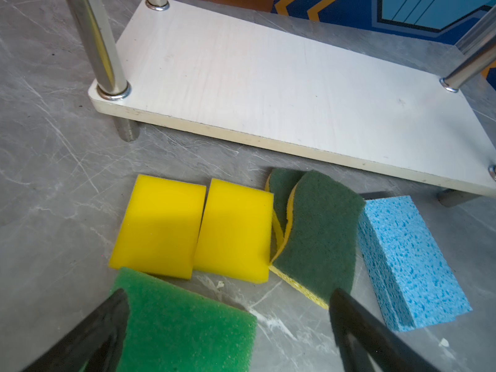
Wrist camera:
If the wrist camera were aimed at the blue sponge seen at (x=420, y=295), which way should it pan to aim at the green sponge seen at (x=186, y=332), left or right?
Left
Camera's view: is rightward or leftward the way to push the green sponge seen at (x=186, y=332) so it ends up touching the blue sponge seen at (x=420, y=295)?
Rightward
